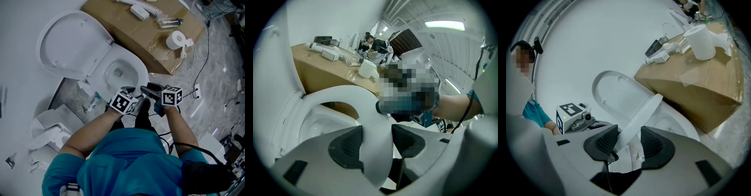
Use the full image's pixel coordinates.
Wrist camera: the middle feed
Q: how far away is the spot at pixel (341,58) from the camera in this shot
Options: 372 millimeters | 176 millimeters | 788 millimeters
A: 372 millimeters
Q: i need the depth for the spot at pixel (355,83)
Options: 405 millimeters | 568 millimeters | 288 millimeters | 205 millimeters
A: 288 millimeters
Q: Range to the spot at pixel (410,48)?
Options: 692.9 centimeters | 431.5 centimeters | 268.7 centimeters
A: 268.7 centimeters
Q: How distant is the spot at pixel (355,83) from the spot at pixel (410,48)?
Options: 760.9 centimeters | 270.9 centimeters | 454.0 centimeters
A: 454.0 centimeters
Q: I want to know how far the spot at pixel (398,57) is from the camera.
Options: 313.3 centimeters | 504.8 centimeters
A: 313.3 centimeters
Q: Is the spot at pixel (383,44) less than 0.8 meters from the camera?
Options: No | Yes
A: No
